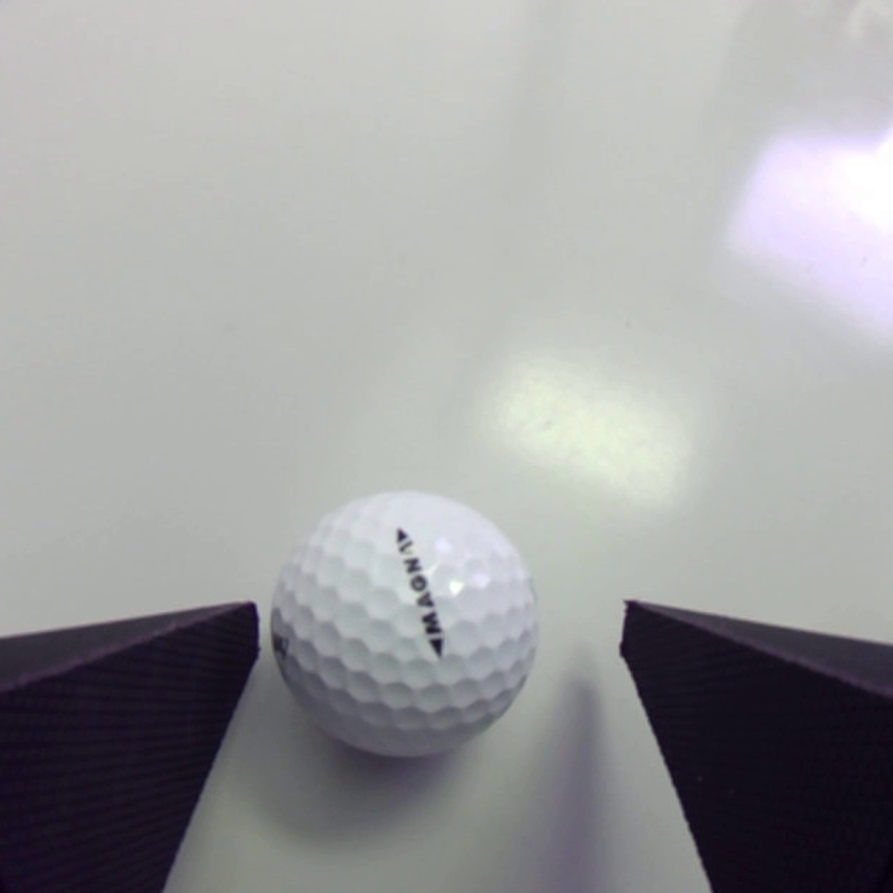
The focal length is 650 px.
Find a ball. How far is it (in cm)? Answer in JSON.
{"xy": [405, 622], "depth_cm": 8.5}
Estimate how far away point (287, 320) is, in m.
0.159
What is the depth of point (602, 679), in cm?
12.2
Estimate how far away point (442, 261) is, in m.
0.172
